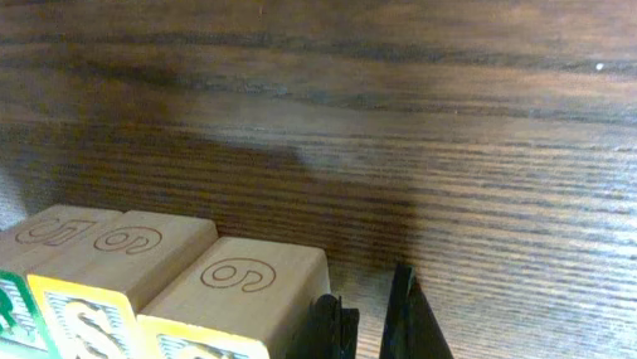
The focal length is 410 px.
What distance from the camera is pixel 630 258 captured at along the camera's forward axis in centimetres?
7.4

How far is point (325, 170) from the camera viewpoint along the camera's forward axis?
0.091m

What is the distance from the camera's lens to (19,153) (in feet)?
0.424

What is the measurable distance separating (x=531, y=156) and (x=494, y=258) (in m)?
0.024

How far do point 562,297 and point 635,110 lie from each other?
0.041 meters

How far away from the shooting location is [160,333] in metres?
0.085

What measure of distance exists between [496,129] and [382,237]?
0.114 feet

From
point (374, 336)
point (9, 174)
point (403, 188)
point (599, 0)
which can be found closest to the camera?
point (599, 0)

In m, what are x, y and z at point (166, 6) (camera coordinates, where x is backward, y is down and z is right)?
(-0.090, -0.038, -0.033)

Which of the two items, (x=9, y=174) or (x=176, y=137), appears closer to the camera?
(x=176, y=137)

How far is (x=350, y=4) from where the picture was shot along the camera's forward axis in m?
0.075

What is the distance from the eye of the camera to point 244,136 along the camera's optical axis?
3.77 inches

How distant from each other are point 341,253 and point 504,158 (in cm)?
4.4

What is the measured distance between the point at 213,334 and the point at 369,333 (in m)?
0.044

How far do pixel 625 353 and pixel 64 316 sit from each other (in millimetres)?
122

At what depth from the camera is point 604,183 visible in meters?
0.071

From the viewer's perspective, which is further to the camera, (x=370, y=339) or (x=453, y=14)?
(x=370, y=339)

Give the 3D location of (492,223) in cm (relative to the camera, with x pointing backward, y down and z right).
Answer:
(-8.2, 0.9, 3.6)

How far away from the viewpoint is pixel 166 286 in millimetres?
94

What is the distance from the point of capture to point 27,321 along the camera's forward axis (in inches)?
4.06

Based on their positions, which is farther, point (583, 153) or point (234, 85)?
point (234, 85)

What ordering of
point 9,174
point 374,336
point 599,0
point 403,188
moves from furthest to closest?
point 9,174 → point 374,336 → point 403,188 → point 599,0

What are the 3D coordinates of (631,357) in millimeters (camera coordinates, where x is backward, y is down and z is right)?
(-82, 37, 66)
